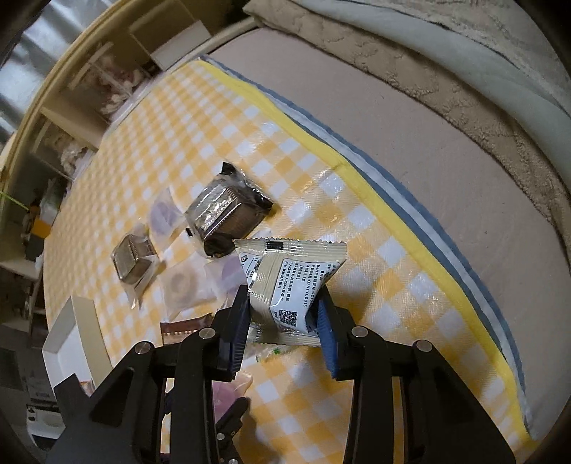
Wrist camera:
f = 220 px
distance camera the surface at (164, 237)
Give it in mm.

around 255 millimetres

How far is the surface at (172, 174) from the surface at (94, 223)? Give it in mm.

around 240 millimetres

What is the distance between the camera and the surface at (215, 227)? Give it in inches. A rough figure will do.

around 8 inches

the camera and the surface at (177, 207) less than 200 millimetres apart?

no

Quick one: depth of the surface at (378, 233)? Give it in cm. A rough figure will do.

around 17 centimetres

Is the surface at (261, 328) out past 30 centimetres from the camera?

no

